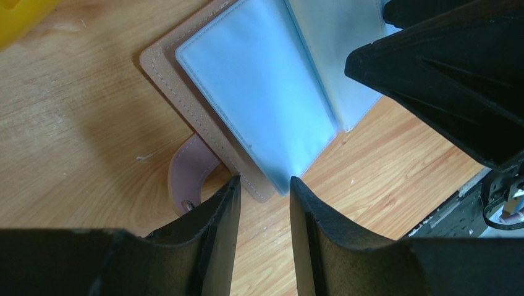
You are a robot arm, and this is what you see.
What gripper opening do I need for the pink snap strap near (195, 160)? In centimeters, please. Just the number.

1.9

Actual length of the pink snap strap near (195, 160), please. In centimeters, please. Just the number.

3.2

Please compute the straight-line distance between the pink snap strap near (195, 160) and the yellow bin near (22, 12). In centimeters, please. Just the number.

8.3

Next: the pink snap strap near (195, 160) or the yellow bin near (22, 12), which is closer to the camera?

yellow bin

